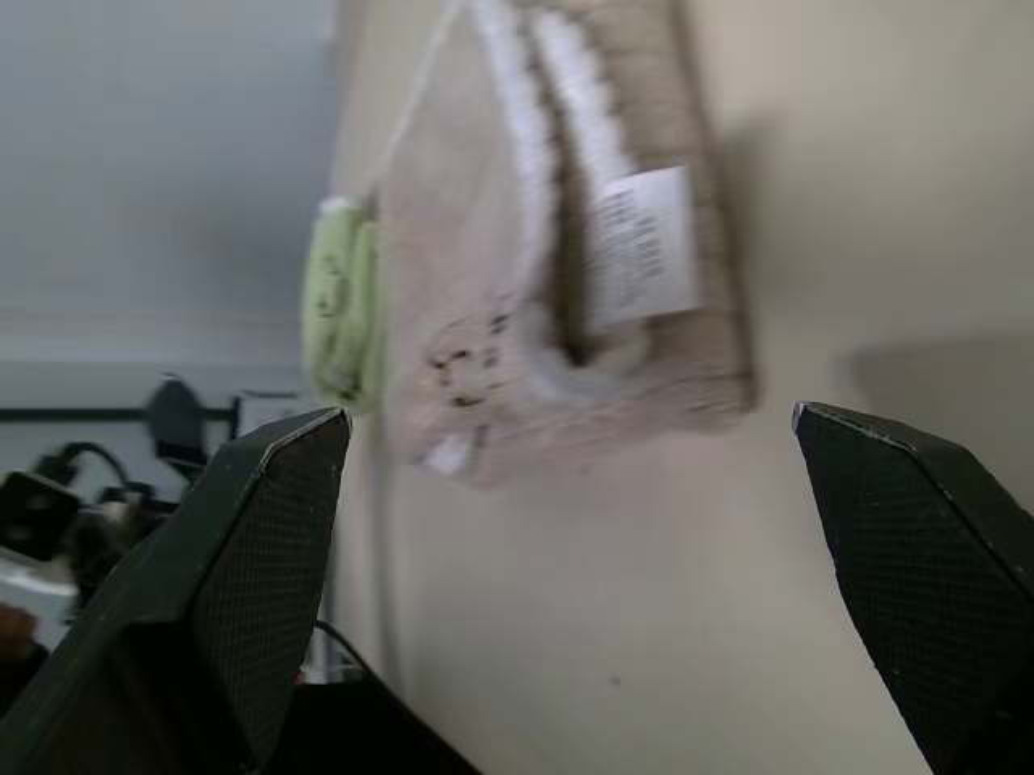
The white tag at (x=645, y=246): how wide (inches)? 0.8 inches
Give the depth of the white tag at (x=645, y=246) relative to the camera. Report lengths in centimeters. 11.7 centimeters
